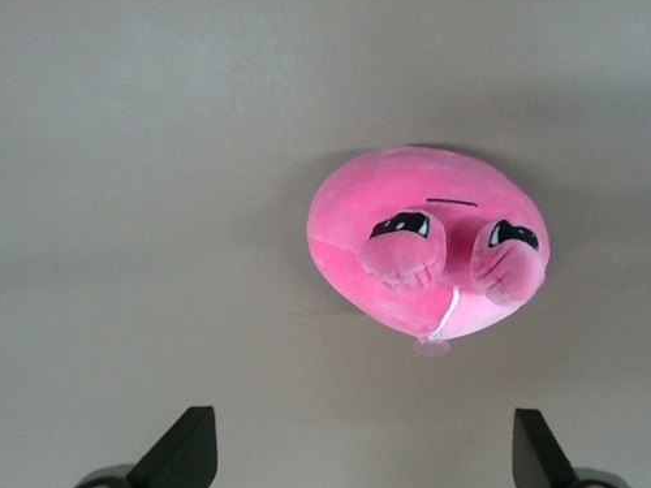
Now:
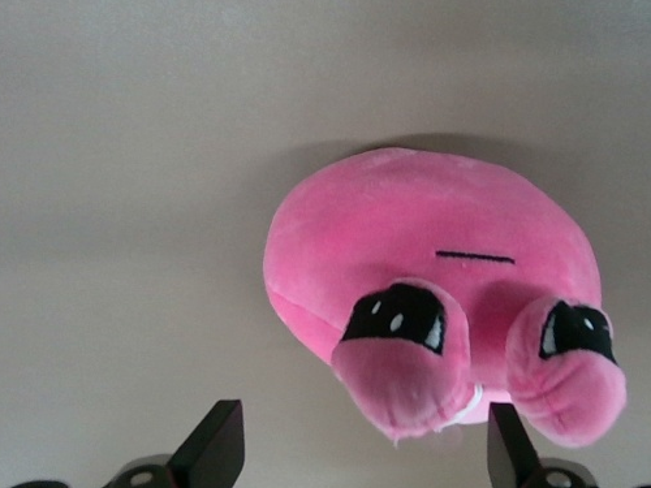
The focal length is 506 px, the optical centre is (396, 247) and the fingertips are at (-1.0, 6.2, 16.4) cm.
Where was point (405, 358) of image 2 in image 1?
[405, 239]
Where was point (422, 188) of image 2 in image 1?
[417, 162]
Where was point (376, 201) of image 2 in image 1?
[387, 170]
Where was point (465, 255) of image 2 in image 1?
[445, 200]
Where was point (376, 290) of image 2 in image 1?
[387, 218]
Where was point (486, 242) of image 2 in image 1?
[459, 193]
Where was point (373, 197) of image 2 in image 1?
[385, 168]
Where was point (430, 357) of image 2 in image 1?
[420, 239]
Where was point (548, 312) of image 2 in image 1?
[495, 225]
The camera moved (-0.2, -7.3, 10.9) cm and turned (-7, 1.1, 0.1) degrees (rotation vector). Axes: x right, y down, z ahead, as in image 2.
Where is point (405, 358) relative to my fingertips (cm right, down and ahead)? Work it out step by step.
Match in image 1: (405, 239)
Lens distortion: small
Without the rotation = (405, 239) rotated by (7, -1.1, -0.1) degrees = (395, 177)
Parallax in y = 177 - 358 = -181 px
Pixels from centre = 177 - 247 = -70 px
Depth = (focal length × move down - pixels from centre × move ahead) / parallax = (506 × (-7.3) - (-70) × 10.9) / (-181) = (-3693.8 - (-763)) / (-181) = -2930.8 / (-181) = 16.2 cm
Right of the camera = (x - centre x) × depth / focal length = (405 - 396) × 16.2 / 506 = 0.3 cm
Down from the camera = (y - centre y) × depth / focal length = (358 - 247) × 16.2 / 506 = 3.6 cm
From the fingertips = (right, down, depth) - fingertips = (0.3, 3.6, 16.2) - (-1.0, 6.2, 16.4) = (1.3, -2.6, -0.2) cm
Between the fingers? no
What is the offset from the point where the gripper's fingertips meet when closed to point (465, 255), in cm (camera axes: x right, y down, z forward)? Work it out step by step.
Match in image 1: (445, 200)
Lens distortion: small
Without the rotation = (445, 200) rotated by (7, -1.1, -0.1) degrees = (436, 137)
Parallax in y = 137 - 255 = -118 px
Pixels from centre = 137 - 247 = -110 px
Depth = (focal length × move down - pixels from centre × move ahead) / parallax = (506 × (-7.3) - (-110) × 10.9) / (-118) = (-3693.8 - (-1199)) / (-118) = -2494.8 / (-118) = 21.1 cm
Right of the camera = (x - centre x) × depth / focal length = (465 - 396) × 21.1 / 506 = 2.9 cm
Down from the camera = (y - centre y) × depth / focal length = (255 - 247) × 21.1 / 506 = 0.3 cm
From the fingertips = (right, down, depth) - fingertips = (2.9, 0.3, 21.1) - (-1.0, 6.2, 16.4) = (3.9, -5.9, 4.7) cm
Between the fingers? no
